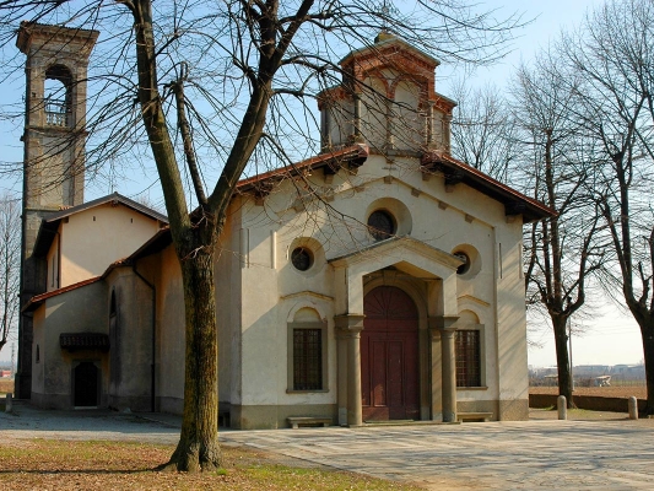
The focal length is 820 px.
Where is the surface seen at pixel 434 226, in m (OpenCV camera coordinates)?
(2.99, -0.53, 22.66)

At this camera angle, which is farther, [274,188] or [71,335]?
[71,335]

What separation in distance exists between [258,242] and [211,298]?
8.88 m

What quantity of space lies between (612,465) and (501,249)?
10310 mm

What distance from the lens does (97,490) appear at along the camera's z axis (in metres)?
9.87

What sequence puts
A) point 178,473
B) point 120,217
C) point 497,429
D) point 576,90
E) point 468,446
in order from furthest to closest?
point 120,217 → point 576,90 → point 497,429 → point 468,446 → point 178,473

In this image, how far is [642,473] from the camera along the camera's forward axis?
12623 millimetres

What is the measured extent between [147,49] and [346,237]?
36.1 feet

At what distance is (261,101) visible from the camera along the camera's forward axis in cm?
1199

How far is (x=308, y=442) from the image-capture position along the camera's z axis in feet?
56.0

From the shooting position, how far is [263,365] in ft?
66.9

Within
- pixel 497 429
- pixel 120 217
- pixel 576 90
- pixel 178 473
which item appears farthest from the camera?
pixel 120 217

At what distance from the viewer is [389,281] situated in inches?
879

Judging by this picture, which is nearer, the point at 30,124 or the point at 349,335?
the point at 349,335

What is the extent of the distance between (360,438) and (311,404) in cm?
326

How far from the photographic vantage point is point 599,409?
3118 cm

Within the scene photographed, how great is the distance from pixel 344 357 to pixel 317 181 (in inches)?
183

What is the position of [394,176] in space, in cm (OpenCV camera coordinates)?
(183, -188, 2216)

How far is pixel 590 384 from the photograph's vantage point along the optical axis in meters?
68.1

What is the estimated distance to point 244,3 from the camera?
11.5m

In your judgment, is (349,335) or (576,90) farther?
(576,90)

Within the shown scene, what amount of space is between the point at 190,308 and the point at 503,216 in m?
13.7

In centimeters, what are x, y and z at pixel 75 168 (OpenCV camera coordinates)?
(-364, -111, 1189)
